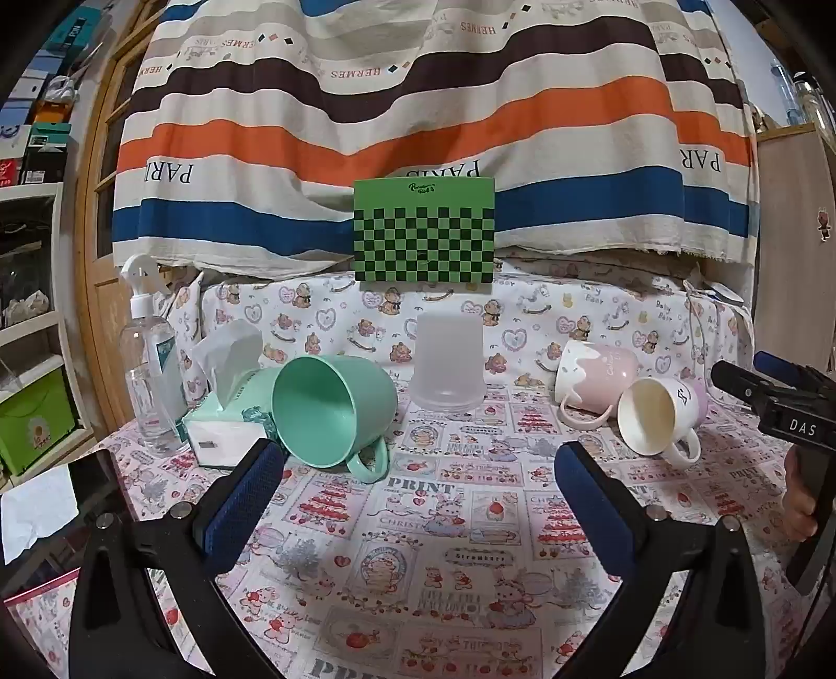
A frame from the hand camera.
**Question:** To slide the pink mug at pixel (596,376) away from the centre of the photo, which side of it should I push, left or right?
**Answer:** left

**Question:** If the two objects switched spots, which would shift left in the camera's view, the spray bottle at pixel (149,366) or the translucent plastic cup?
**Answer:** the translucent plastic cup

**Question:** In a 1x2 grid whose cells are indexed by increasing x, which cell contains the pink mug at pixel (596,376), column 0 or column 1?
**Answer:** column 1

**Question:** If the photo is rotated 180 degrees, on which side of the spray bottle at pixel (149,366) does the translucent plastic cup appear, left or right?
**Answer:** left

